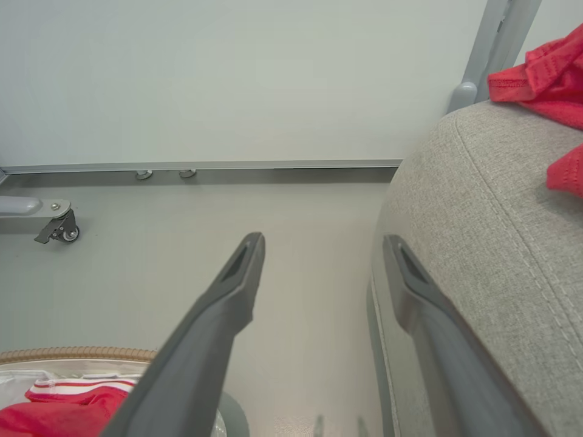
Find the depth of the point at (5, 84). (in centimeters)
Around 52.5cm.
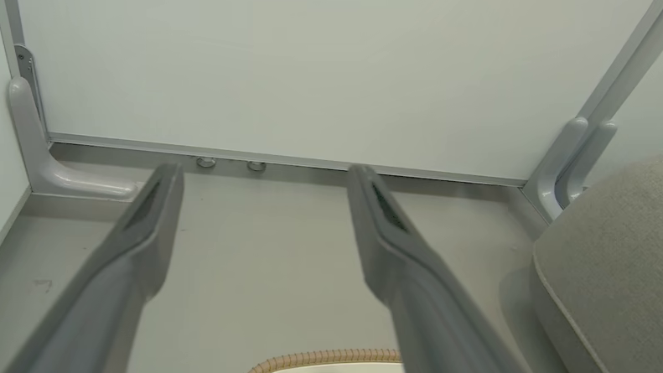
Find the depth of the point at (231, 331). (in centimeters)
Around 57.1cm.
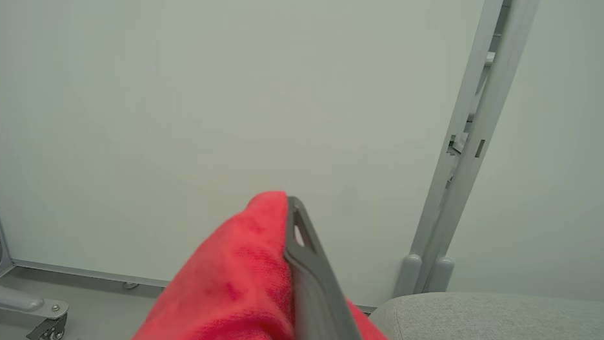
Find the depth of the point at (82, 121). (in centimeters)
Around 58.8cm.
